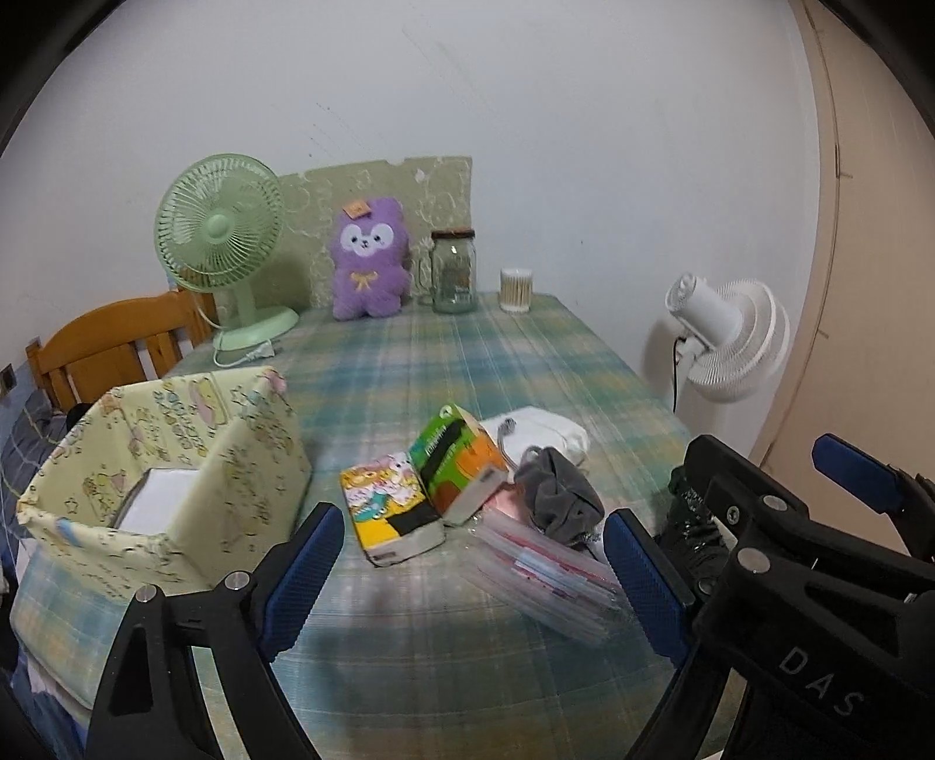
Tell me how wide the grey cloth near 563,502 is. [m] 0.036 m
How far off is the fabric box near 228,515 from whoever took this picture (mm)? 141 mm
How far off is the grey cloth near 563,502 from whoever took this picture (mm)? 179 mm
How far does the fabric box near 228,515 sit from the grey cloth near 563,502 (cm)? 17.0 cm
